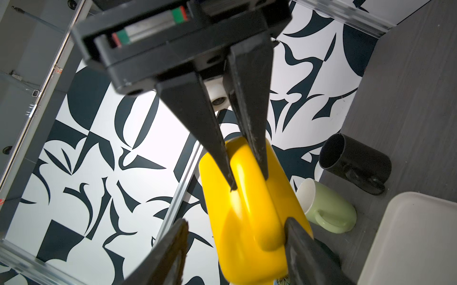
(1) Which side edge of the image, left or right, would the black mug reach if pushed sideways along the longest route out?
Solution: left
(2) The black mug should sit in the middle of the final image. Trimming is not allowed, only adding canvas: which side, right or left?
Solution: right
